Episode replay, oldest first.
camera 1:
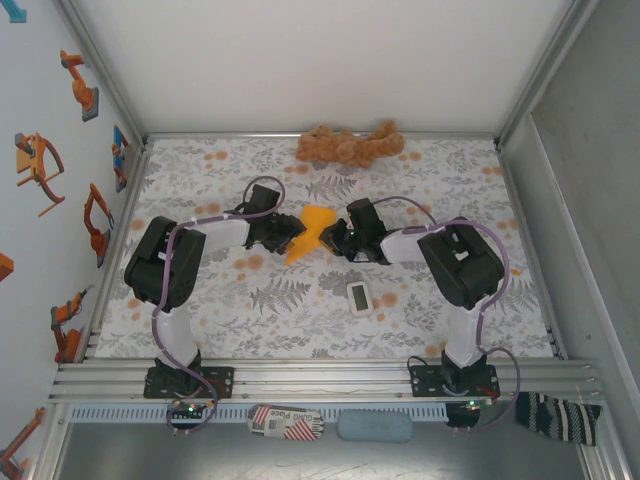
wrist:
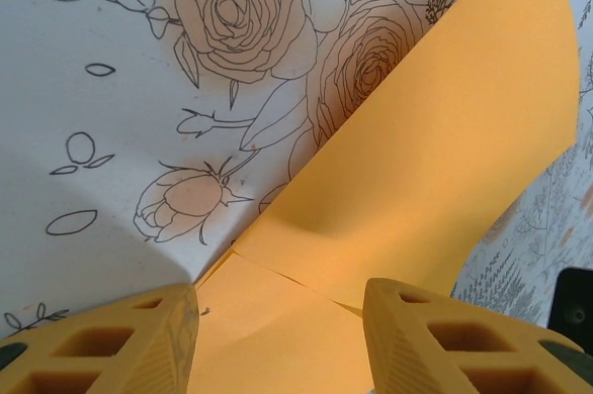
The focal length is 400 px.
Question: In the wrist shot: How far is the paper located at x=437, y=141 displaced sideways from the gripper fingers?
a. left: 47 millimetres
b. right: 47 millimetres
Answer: b

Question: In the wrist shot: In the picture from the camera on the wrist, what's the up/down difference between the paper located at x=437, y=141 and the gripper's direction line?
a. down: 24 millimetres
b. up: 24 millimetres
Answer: b

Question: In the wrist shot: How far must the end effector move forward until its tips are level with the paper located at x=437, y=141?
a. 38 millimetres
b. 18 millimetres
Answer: a

